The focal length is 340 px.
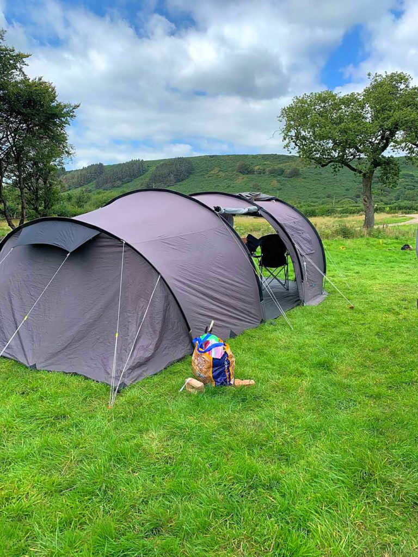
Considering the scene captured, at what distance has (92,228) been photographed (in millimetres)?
4430

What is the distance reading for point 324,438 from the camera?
2.86 metres

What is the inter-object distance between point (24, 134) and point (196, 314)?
19.2 meters

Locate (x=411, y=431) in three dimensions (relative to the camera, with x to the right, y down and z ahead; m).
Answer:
(1.73, 1.30, 2.91)

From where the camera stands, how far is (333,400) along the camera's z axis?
11.5 ft

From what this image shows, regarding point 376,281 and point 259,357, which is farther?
point 376,281

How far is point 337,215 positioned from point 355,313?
3304cm

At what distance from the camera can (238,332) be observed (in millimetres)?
5223

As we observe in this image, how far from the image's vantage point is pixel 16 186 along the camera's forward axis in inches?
870

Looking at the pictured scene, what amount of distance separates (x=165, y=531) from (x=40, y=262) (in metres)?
3.77

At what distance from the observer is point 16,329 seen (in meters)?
4.47

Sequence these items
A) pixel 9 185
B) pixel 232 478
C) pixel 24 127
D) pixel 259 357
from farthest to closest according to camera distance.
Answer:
pixel 9 185 > pixel 24 127 > pixel 259 357 > pixel 232 478

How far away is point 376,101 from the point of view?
16.7 meters

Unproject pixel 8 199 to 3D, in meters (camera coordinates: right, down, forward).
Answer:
(-15.70, -6.18, 26.81)

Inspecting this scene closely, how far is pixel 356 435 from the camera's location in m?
2.87

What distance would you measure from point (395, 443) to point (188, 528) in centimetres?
180

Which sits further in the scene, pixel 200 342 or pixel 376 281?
pixel 376 281

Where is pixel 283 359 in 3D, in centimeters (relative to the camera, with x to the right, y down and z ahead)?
(95, 104, 438)

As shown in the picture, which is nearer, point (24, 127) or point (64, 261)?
point (64, 261)

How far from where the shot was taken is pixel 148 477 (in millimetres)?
2494

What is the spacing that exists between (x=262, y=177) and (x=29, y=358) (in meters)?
71.3

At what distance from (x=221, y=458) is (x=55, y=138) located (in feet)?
71.1

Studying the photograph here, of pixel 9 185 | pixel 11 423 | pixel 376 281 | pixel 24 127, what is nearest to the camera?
pixel 11 423
